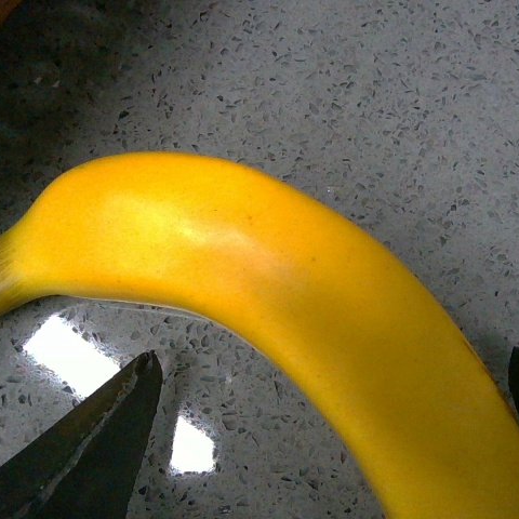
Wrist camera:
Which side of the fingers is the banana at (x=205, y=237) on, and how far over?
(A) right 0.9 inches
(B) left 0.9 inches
(B)

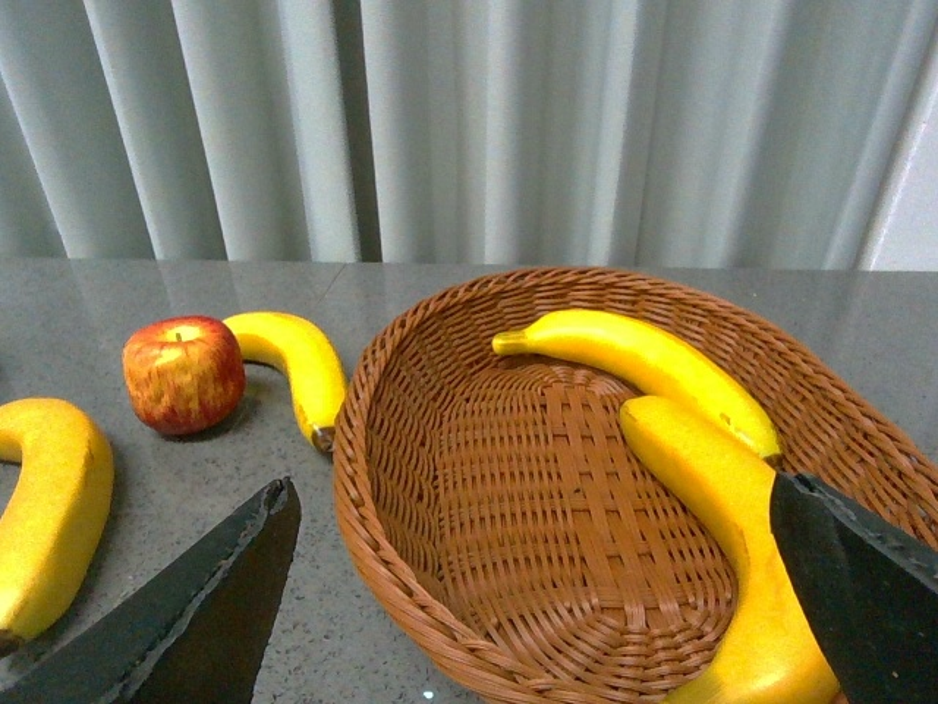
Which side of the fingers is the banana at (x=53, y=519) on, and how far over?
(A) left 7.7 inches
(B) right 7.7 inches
(A)

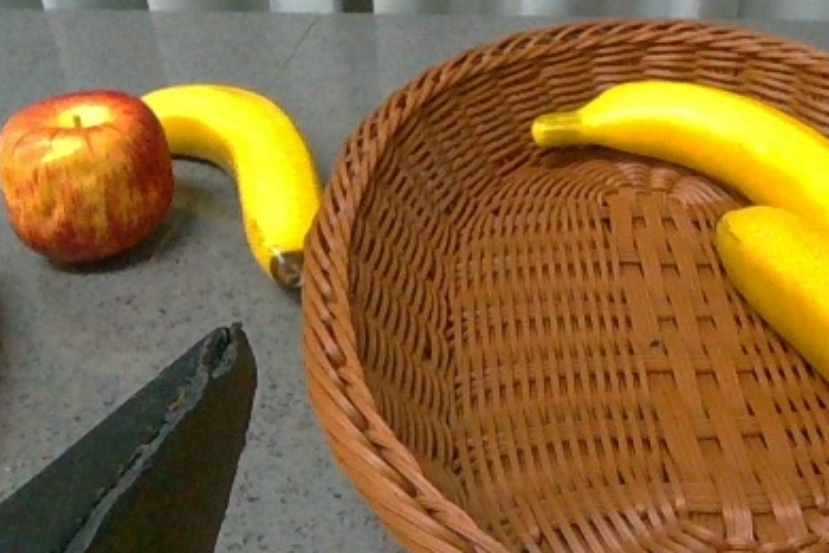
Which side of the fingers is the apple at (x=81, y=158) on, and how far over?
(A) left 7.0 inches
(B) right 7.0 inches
(A)

